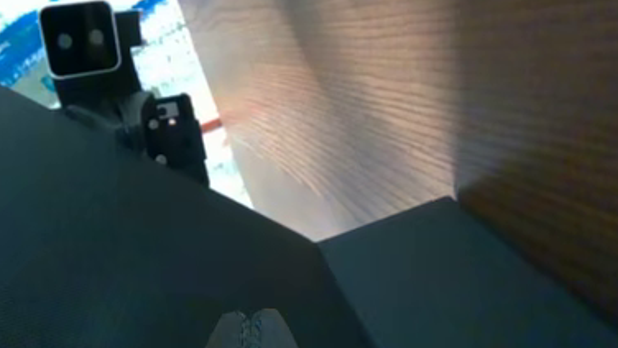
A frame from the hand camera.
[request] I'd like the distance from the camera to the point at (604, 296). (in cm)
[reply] 22.1 centimetres
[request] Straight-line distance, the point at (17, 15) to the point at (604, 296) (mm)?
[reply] 1156 millimetres
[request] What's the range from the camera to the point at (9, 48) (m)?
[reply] 1.053 metres
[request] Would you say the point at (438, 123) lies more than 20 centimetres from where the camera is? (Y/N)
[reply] Y
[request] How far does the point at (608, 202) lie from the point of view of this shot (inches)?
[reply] 7.8 inches
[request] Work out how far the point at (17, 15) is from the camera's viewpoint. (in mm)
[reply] 1039 millimetres
